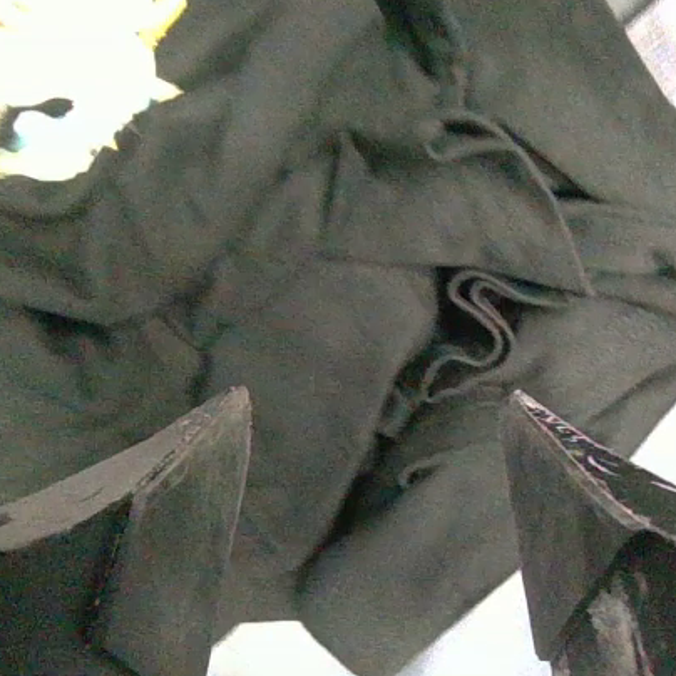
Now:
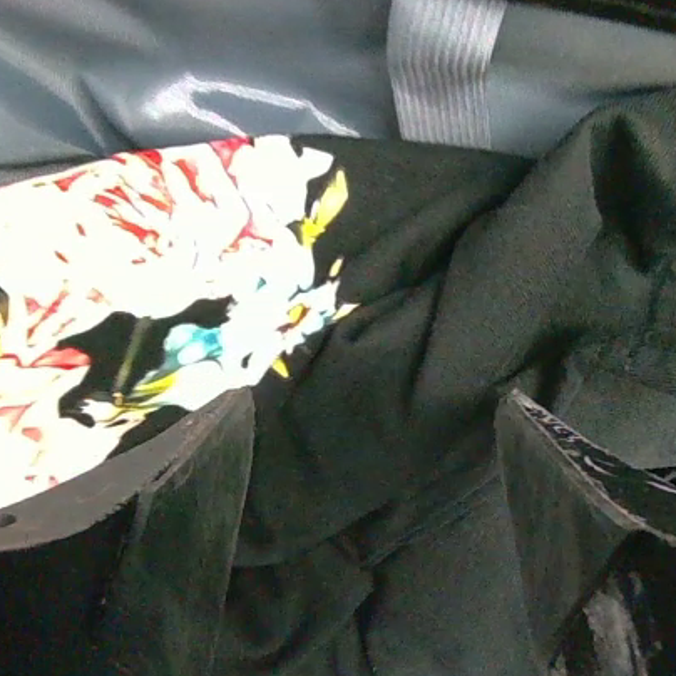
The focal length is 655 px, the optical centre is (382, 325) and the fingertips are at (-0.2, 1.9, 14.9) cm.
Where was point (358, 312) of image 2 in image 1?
[181, 97]
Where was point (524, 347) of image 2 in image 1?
[315, 130]
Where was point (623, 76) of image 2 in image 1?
out of view
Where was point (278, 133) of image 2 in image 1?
out of view
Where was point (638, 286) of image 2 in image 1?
[424, 89]
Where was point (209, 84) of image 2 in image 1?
out of view
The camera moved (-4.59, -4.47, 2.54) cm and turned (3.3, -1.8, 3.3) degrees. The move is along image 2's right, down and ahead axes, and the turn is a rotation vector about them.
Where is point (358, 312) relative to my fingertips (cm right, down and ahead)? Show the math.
Match in image 1: (181, 97)
Lens distortion: small
With the camera's turn undone = (181, 97) rotated by (-3.3, 1.8, -3.3) degrees = (195, 151)
Disparity in x = 195 - 358 = -163 px
Pixels from centre = 195 - 382 = -187 px
Depth = (focal length · move right - pixels from centre · move ahead) / disparity = (655 · (-4.59) - (-187) · 2.54) / (-163) = (-3006.45 - (-474.98)) / (-163) = -2531.47 / (-163) = 15.5 cm
Right of the camera = (x - centre x) · depth / focal length = (358 - 382) · 15.5 / 655 = -0.6 cm
Down from the camera = (y - centre y) · depth / focal length = (312 - 325) · 15.5 / 655 = -0.3 cm
From the fingertips = (right, down, depth) - fingertips = (-0.6, -0.3, 15.5) - (-0.2, 1.9, 14.9) = (-0.4, -2.2, 0.6) cm
Would the fingertips close on that exact spot? no
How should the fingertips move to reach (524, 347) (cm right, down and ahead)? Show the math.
Match in image 1: (315, 130)
Lens distortion: small
With the camera's turn undone = (315, 130) rotated by (-3.3, 1.8, -3.3) degrees = (327, 174)
Disparity in x = 327 - 524 = -197 px
Pixels from centre = 327 - 382 = -55 px
Depth = (focal length · move right - pixels from centre · move ahead) / disparity = (655 · (-4.59) - (-55) · 2.54) / (-197) = (-3006.45 - (-139.7)) / (-197) = -2866.75 / (-197) = 14.6 cm
Right of the camera = (x - centre x) · depth / focal length = (524 - 382) · 14.6 / 655 = 3.2 cm
Down from the camera = (y - centre y) · depth / focal length = (347 - 325) · 14.6 / 655 = 0.5 cm
From the fingertips = (right, down, depth) - fingertips = (3.2, 0.5, 14.6) - (-0.2, 1.9, 14.9) = (3.4, -1.4, -0.3) cm
Would the fingertips close on that exact spot? maybe
